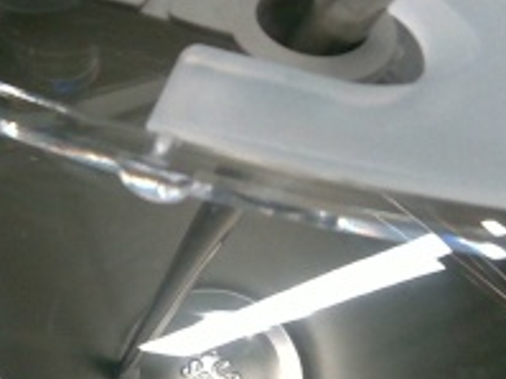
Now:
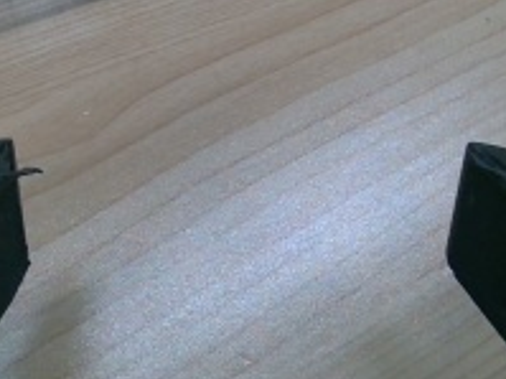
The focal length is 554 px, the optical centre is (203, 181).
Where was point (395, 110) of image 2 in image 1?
out of view
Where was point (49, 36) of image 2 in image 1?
out of view
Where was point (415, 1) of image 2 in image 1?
out of view
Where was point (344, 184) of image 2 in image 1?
out of view
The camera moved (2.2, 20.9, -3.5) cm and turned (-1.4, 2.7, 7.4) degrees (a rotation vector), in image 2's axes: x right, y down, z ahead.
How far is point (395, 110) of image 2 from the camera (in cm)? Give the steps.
In image 1: out of view, so can't triangulate
Estimated depth: about 14.7 cm
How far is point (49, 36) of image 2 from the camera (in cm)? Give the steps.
In image 1: out of view, so can't triangulate
Estimated depth: about 15.7 cm
